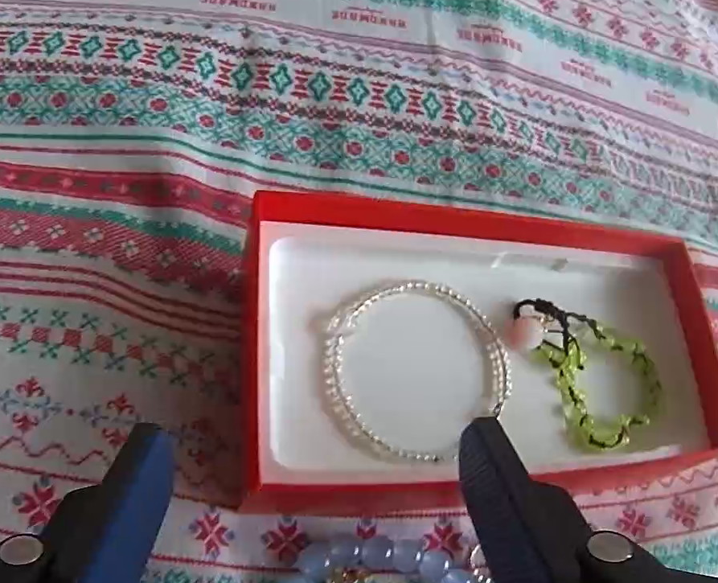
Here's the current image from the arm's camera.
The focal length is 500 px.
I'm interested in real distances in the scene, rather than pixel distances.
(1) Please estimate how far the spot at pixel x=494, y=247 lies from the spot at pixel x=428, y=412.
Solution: 5.8 cm
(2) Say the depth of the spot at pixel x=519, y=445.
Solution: 16.6 cm
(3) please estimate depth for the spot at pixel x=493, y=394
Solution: 17.0 cm
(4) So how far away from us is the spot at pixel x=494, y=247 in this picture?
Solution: 18.5 cm
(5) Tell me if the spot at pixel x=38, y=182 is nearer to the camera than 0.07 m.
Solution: no
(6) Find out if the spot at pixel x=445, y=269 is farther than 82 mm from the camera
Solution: yes
